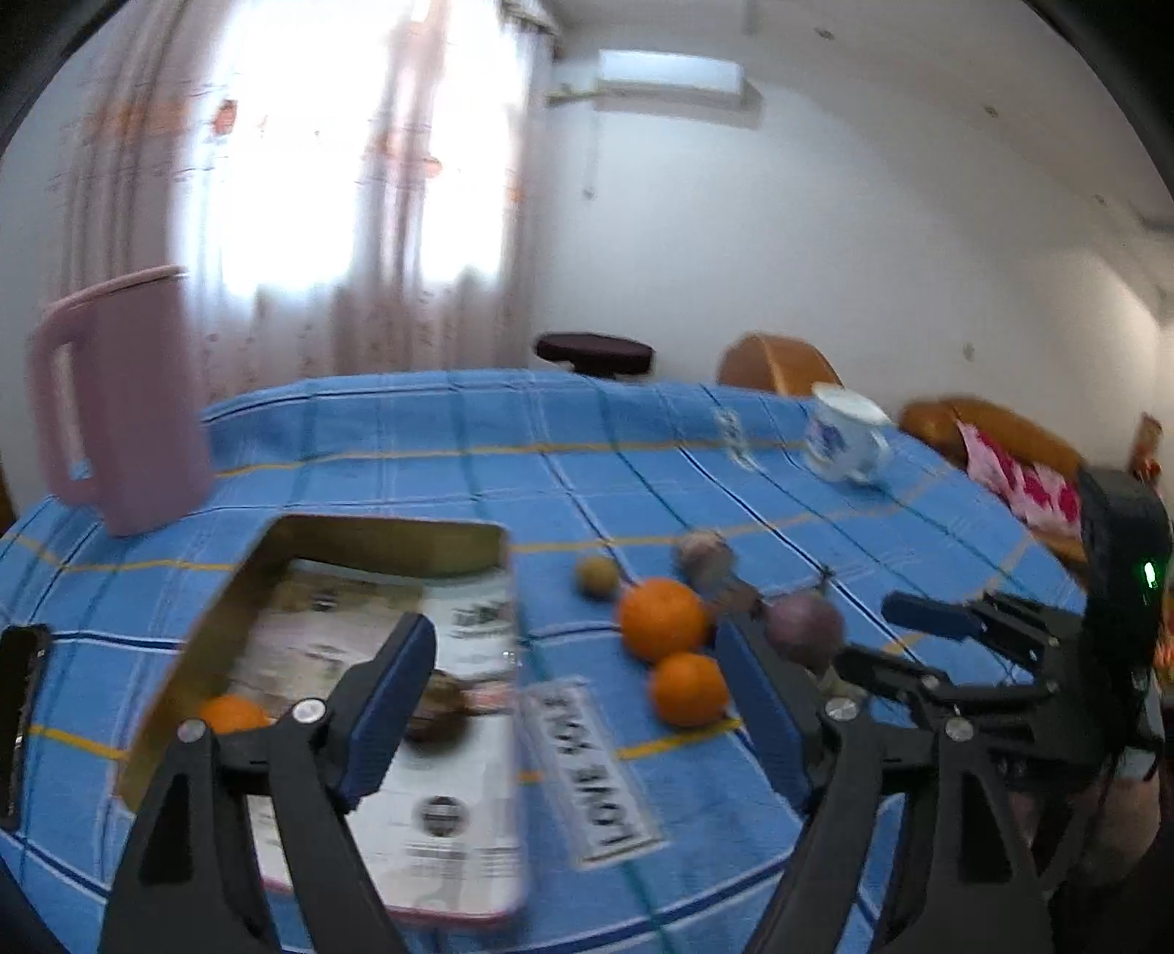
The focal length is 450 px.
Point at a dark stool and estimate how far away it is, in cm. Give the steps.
Location: (596, 356)
Opposite edges: (534, 346), (652, 364)
Size in the image = sqrt((652 - 534)**2 + (364 - 346)**2) = 119 px
True size ~ 58.0 cm
Distance = focal length * true size / size in the image = 450 * 58.0 / 119 = 219.3 cm
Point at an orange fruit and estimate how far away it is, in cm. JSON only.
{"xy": [662, 617], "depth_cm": 21.7}
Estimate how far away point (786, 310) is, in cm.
220.5
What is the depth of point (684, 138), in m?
1.866
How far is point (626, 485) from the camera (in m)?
0.404
